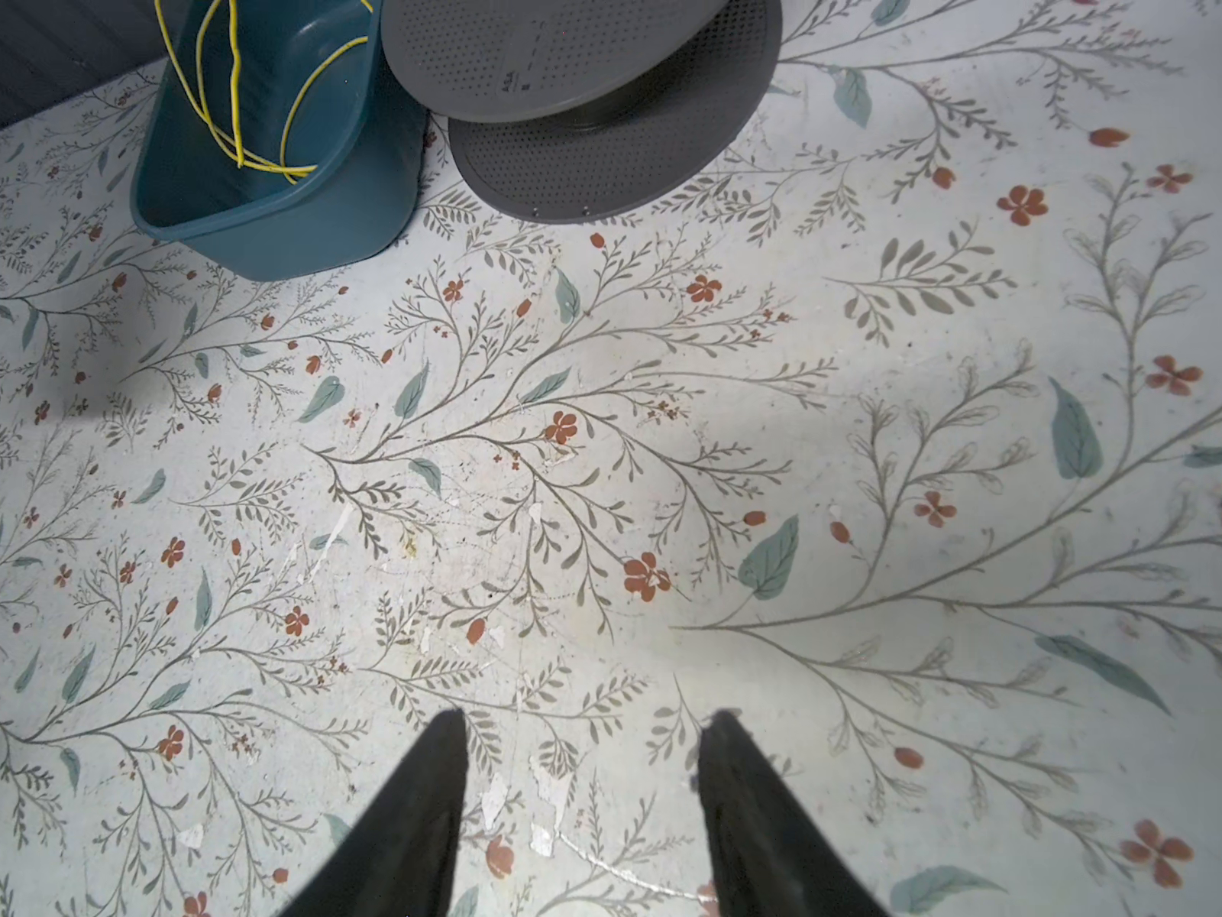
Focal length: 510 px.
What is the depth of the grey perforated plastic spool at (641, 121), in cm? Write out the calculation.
Real size ≈ 17.1 cm
Edges: (476, 193), (775, 63)
Size in pixels = √((775 − 476)² + (193 − 63)²) = 326 px
Depth = focal length × real size ÷ size in pixels = 510 × 17.1 ÷ 326 = 26.8 cm
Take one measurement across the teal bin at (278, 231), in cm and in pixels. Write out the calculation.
Real size ≈ 17.0 cm
Edges: (145, 140), (422, 140)
Size in pixels = 422 − 145 = 277 px
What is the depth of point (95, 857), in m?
0.26
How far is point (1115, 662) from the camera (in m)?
0.16
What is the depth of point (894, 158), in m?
0.23
